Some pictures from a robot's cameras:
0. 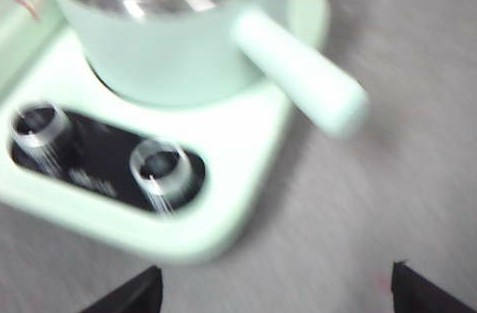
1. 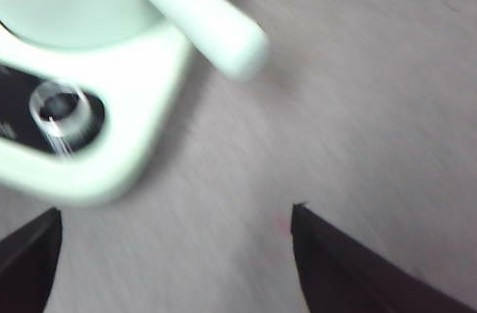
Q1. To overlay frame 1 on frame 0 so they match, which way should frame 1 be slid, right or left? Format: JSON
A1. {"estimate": "right"}

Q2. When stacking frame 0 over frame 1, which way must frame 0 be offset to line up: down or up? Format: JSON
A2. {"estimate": "up"}

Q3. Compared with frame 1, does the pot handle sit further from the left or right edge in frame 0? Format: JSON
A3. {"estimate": "left"}

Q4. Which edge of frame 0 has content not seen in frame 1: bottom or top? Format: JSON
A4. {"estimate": "top"}

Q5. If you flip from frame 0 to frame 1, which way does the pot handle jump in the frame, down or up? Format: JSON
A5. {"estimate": "up"}

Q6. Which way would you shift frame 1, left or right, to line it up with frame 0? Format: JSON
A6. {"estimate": "right"}

